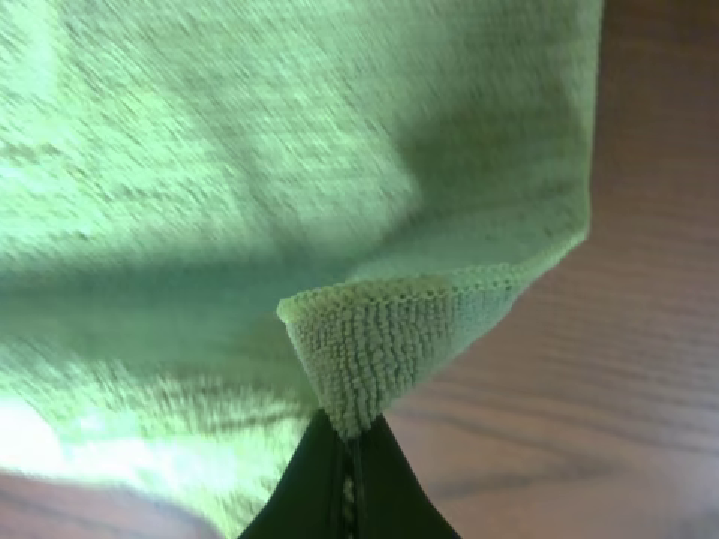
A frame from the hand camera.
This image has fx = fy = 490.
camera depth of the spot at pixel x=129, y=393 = 170mm
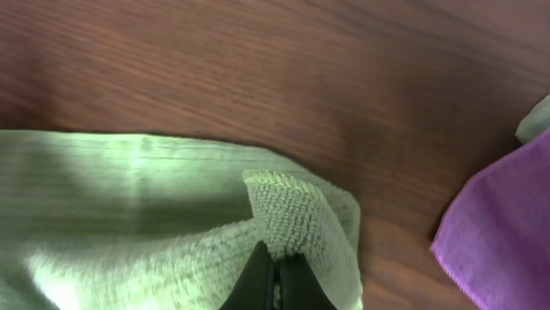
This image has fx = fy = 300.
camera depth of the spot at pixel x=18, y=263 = 201mm
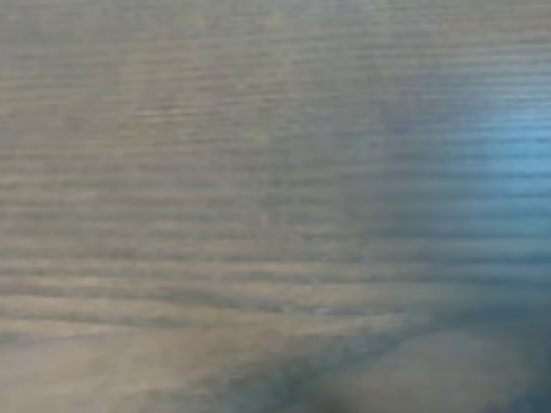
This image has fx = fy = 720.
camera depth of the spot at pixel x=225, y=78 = 263mm
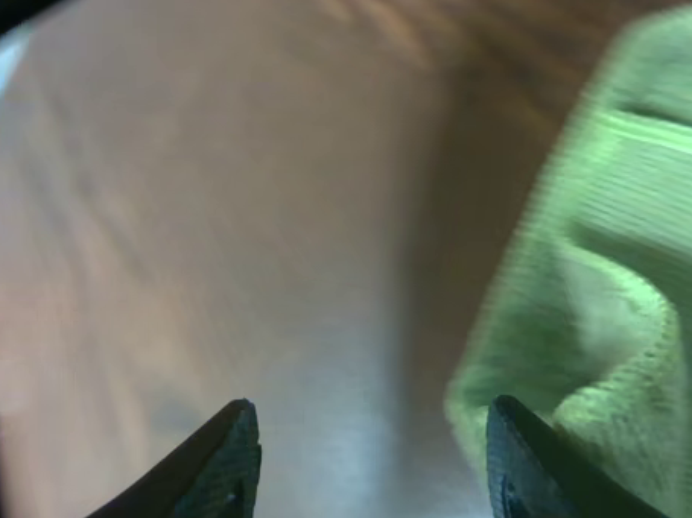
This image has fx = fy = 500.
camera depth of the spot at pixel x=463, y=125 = 184mm
